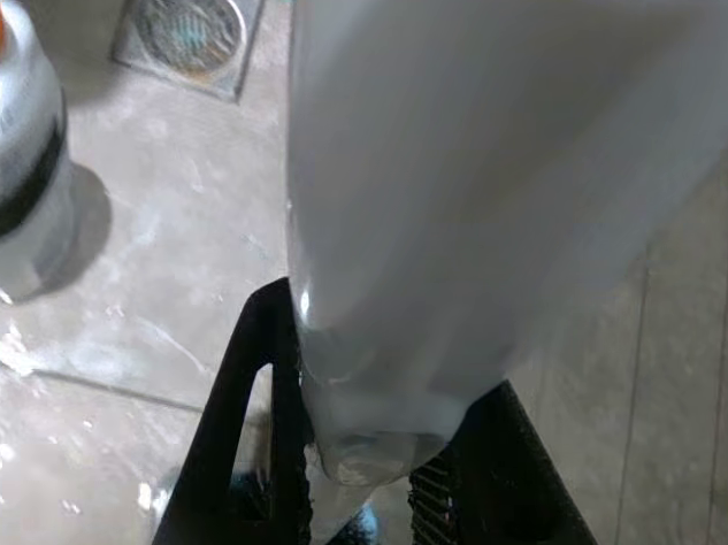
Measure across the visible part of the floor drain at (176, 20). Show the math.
True span ≈ 9.6 cm
Edge pixels: (126, 5), (250, 43)
Span in the image = sqrt((250 - 126)^2 + (43 - 5)^2) = 130 px
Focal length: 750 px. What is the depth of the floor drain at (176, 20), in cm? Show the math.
Distance from the camera = focal length * true span / span in the image = 750 * 9.6 / 130 = 55.4 cm
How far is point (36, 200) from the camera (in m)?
0.372
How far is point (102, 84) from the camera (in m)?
0.538
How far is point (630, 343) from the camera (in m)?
0.577
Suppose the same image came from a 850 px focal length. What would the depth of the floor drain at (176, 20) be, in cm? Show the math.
Distance from the camera = focal length * true span / span in the image = 850 * 9.6 / 130 = 62.8 cm
